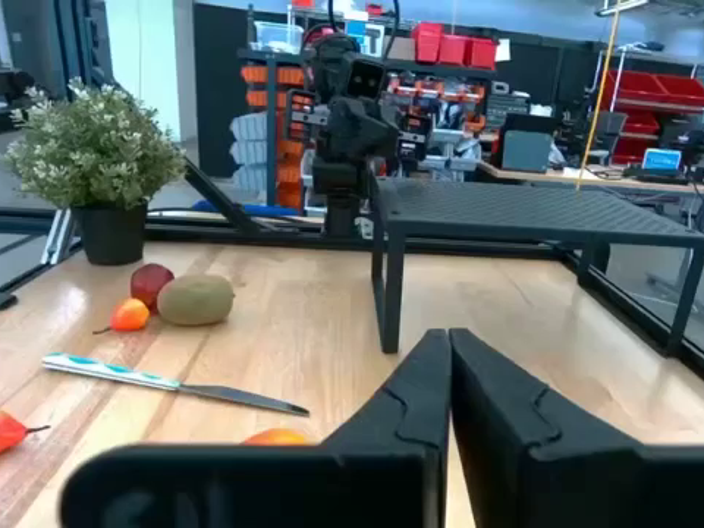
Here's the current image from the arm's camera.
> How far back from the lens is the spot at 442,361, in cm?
8.4 centimetres
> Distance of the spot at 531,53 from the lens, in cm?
486.2 centimetres
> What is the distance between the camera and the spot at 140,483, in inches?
1.4 inches
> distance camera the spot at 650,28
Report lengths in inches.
183.1 inches
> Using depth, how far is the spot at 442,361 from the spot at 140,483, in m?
0.057 metres
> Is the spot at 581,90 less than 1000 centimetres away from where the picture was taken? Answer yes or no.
yes
